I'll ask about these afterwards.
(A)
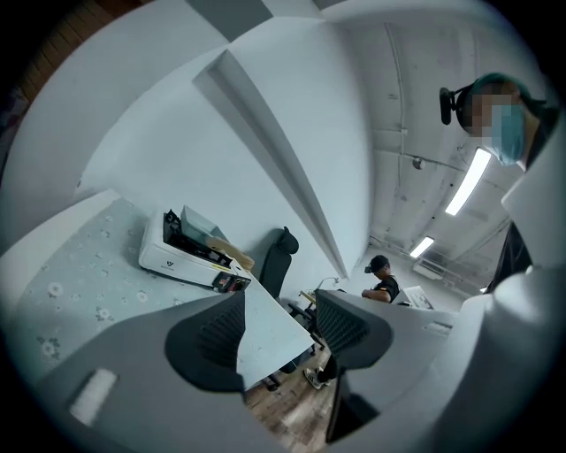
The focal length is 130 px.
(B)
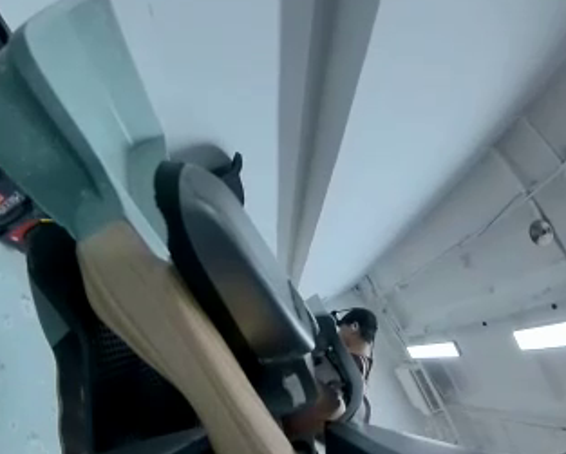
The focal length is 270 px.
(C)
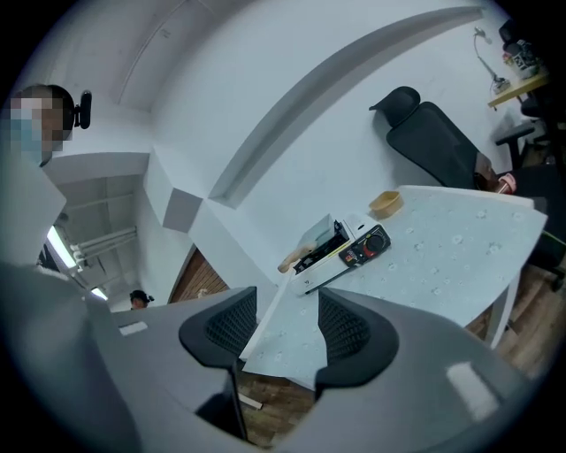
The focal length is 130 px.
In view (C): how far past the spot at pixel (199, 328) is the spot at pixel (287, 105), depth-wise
0.53 m

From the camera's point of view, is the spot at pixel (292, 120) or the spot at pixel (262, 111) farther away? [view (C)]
The spot at pixel (292, 120)

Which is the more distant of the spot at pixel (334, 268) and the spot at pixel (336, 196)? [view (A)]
The spot at pixel (334, 268)

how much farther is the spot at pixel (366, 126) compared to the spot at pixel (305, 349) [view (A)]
0.91 m

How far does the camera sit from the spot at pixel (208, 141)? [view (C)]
0.68 m

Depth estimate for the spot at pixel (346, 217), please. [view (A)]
1.64 m

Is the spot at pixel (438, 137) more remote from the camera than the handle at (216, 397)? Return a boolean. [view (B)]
True

